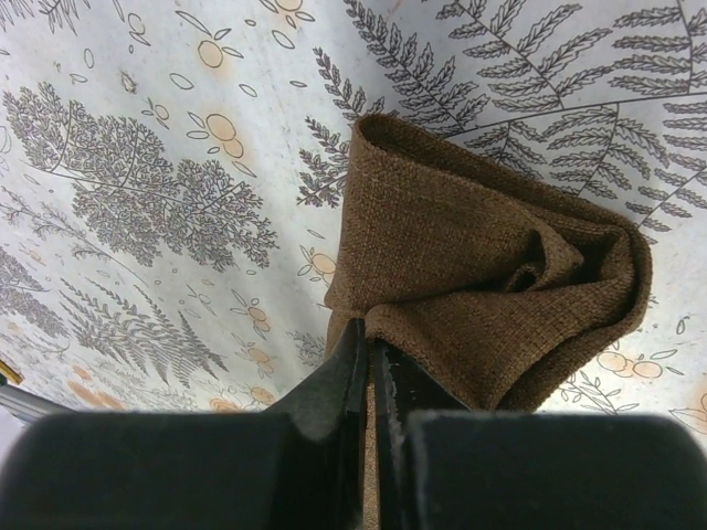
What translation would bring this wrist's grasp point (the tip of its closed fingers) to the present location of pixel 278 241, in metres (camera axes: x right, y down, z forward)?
(-0.034, -0.029, 0.036)

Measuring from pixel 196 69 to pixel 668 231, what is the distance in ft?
0.464

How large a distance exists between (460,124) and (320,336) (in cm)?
12.3

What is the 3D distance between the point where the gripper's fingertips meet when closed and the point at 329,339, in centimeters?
5.2

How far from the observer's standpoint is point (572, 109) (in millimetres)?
108

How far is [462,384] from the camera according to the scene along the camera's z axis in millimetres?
123

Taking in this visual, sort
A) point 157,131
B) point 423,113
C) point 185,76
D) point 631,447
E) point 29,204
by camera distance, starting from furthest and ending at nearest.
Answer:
point 29,204
point 157,131
point 185,76
point 423,113
point 631,447

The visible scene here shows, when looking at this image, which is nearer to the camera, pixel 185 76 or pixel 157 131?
pixel 185 76

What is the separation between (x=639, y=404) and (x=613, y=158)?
0.095 meters

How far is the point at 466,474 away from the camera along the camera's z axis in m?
0.030

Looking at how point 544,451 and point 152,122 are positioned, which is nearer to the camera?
point 544,451

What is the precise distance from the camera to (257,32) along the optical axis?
13.1cm

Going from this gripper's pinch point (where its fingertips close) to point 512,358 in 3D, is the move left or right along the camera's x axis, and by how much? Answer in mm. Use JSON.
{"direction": "right", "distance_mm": 36}

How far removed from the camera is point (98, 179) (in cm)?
21.1

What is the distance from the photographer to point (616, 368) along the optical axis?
152 mm

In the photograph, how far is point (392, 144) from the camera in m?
0.126

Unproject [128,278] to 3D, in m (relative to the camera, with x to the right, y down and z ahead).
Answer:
(-0.120, 0.007, 0.260)

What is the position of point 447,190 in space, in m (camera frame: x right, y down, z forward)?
(0.024, -0.019, 0.122)

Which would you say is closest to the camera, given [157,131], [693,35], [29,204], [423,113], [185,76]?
[693,35]

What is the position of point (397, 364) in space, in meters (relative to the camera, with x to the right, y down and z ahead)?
(0.009, 0.021, 0.102)

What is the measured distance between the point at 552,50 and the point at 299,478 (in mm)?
102

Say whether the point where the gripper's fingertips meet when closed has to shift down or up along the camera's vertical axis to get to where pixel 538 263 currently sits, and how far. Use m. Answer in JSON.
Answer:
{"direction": "up", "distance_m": 0.020}

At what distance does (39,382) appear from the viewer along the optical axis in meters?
0.504

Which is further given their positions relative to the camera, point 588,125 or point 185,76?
point 185,76

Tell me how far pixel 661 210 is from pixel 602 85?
0.035 m

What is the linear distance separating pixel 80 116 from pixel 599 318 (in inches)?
7.69

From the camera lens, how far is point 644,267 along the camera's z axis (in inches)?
4.71
